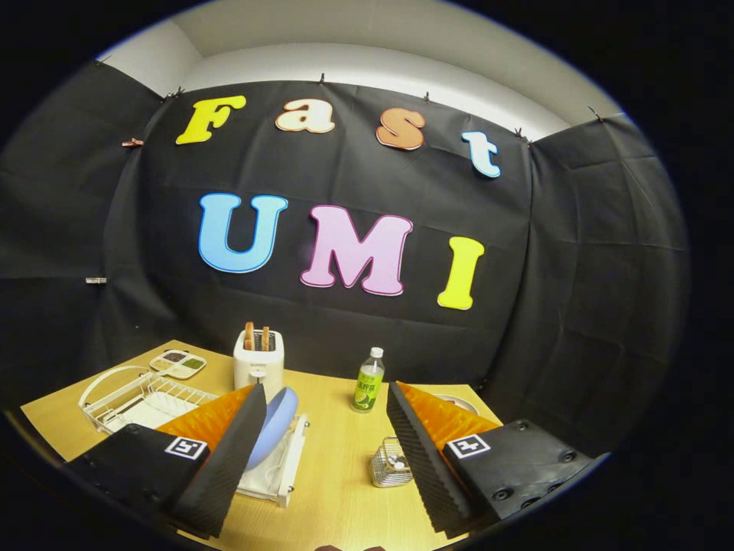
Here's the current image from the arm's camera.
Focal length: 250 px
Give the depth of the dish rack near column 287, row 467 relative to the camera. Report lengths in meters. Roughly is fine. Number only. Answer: 0.26
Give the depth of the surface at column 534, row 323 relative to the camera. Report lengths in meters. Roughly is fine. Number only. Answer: 0.87
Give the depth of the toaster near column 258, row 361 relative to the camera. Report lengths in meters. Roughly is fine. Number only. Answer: 0.48
